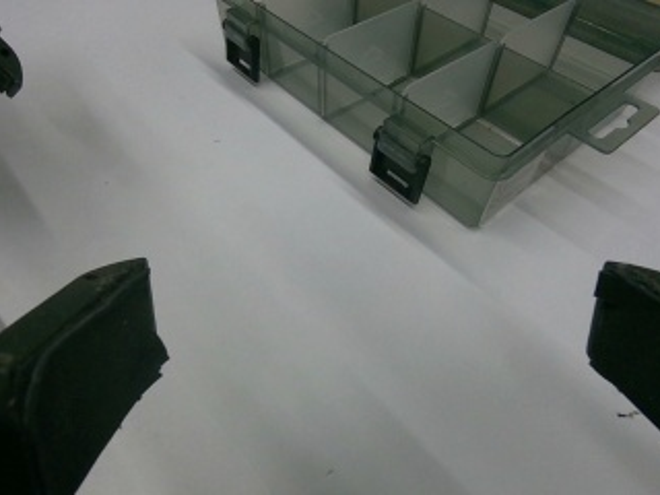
Looking at this photo, what's the depth of the surface at (650, 256)?

17.9 centimeters

How far away does the surface at (520, 281) sit from the point where this was shot?

17.1 centimeters

How far does the surface at (211, 40) lie from the point of view of this shot?

27.7 centimeters

distance camera the surface at (56, 120)

22.8 centimeters

Please tell me the depth of the surface at (116, 56) as seen from the camera.

26.4 centimeters

Verify: the surface at (316, 213) has smaller depth from the camera than the surface at (314, 349). Answer yes or no.

No

